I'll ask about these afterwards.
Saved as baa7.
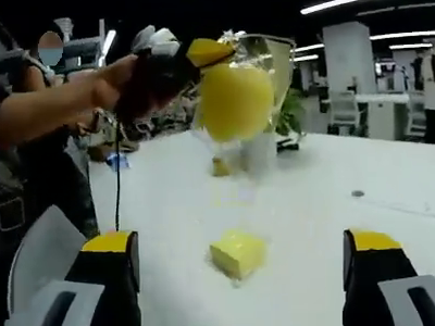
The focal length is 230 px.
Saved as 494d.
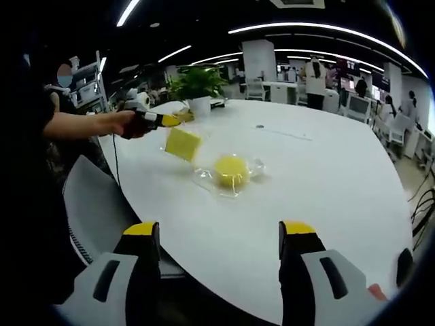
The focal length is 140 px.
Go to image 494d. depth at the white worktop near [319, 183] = 29.3 cm
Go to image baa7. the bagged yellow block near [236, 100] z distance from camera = 20.1 cm
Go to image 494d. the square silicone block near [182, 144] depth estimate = 36.5 cm
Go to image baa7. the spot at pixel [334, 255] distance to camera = 36.0 cm
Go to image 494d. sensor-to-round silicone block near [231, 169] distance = 33.6 cm
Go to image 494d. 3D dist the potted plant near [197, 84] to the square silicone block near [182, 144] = 56.5 cm
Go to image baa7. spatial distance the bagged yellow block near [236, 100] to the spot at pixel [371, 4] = 533.5 cm
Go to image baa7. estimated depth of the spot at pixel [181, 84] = 25.8 cm
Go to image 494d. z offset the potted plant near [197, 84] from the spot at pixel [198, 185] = 39.9 cm
